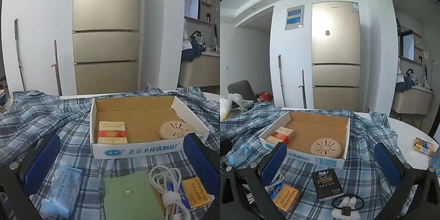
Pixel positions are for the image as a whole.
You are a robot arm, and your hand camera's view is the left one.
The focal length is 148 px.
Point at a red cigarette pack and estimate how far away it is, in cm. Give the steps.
Location: (112, 132)
Opposite edges: (97, 132), (125, 132)
Apparent size = 125 − 97 = 28 px
Actual size ≈ 5.7 cm
Depth = focal length × actual size / apparent size = 148 × 5.7 / 28 = 30.1 cm
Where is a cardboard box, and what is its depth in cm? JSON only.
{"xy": [189, 116], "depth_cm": 34.3}
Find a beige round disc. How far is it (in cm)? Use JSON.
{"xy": [174, 130], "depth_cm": 31.4}
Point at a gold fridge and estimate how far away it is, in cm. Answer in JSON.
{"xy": [107, 20], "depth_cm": 102.9}
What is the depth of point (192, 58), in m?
1.39
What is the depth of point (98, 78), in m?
1.19
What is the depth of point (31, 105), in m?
0.37
